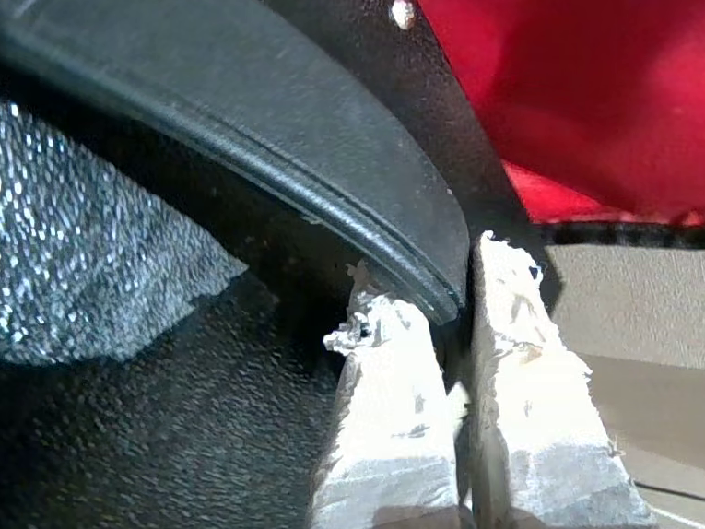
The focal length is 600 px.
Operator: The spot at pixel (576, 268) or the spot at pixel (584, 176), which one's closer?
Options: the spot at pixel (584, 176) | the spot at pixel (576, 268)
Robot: the spot at pixel (584, 176)
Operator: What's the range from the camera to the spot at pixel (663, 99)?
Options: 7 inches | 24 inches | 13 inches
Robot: 7 inches
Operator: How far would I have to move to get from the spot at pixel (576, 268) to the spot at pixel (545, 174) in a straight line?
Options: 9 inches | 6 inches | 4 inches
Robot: 4 inches
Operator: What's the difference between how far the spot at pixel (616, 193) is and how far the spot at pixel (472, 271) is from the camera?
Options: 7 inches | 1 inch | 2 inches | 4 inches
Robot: 4 inches
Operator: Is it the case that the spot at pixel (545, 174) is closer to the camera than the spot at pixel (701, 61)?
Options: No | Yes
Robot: No
